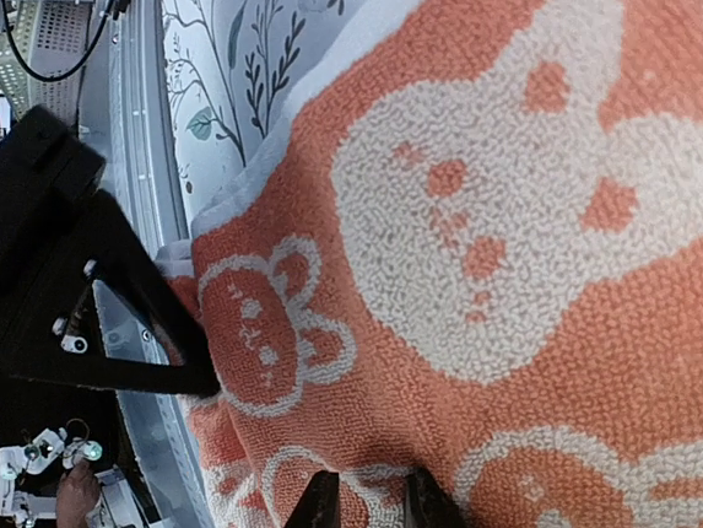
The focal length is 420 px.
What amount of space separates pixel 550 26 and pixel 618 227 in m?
0.030

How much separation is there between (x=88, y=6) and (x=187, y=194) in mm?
711

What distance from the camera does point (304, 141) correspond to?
8.7cm

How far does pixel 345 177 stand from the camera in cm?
7.9

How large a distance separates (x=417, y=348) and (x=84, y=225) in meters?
0.109

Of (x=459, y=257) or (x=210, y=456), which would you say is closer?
(x=459, y=257)

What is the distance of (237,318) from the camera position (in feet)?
0.373

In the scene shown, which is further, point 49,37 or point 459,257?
point 49,37

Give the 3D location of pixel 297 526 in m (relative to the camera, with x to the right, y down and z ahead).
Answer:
(-0.010, 0.048, 0.067)

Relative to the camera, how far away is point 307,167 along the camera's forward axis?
0.088 meters

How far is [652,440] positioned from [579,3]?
61 mm

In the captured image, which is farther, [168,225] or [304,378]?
[168,225]

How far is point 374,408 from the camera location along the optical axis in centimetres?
8.1

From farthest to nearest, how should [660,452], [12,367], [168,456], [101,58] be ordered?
[101,58], [168,456], [12,367], [660,452]

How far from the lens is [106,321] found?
53.8 centimetres

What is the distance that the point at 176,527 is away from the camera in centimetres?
44.9

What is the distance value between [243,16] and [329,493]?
0.157 m

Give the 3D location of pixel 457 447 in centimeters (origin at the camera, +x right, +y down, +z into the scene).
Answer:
(1.9, 3.3, 6.8)

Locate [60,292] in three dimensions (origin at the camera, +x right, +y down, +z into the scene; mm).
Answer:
(-89, 8, 107)

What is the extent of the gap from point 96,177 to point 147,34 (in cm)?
20.8

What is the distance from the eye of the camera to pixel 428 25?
0.203 ft

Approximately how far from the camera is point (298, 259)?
0.097m

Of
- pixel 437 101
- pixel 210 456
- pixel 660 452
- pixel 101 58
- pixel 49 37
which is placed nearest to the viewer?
pixel 660 452
